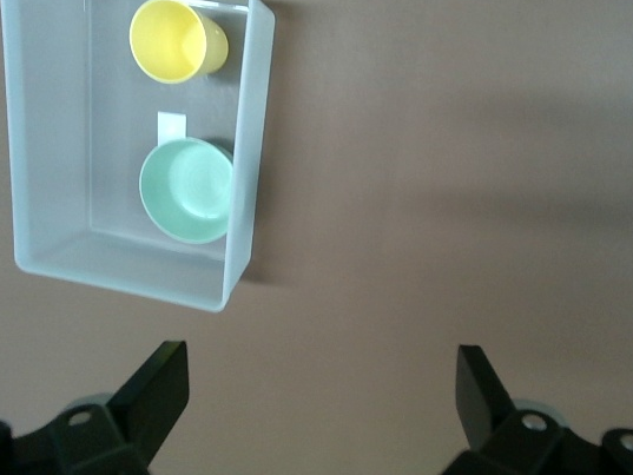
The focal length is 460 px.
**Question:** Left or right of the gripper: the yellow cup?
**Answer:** left

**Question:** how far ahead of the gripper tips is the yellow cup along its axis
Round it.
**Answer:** 0.35 m

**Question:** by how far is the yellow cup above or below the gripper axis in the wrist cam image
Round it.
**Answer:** up by 0.20 m

